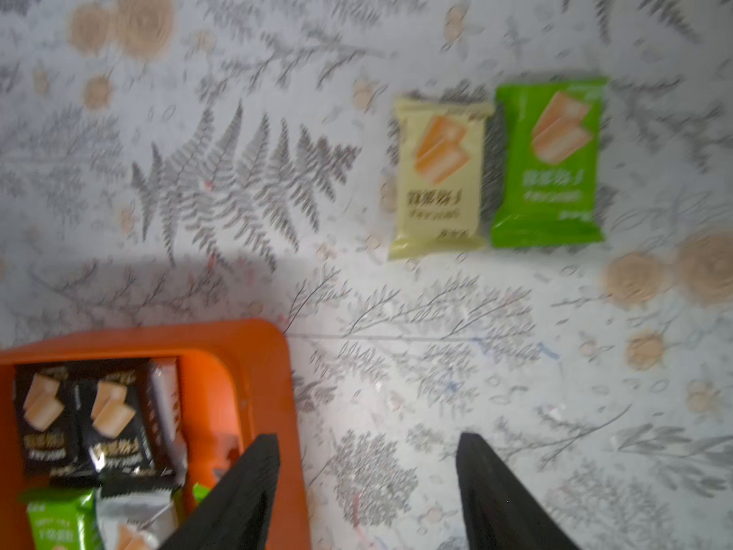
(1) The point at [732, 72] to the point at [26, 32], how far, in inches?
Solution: 16.8 in
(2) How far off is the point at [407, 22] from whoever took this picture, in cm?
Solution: 17.8 cm
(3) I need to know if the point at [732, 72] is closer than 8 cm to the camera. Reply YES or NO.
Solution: NO
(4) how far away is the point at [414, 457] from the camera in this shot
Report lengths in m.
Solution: 0.196 m
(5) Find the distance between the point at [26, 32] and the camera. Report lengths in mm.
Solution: 211 mm
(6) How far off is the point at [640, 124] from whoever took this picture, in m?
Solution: 0.165 m
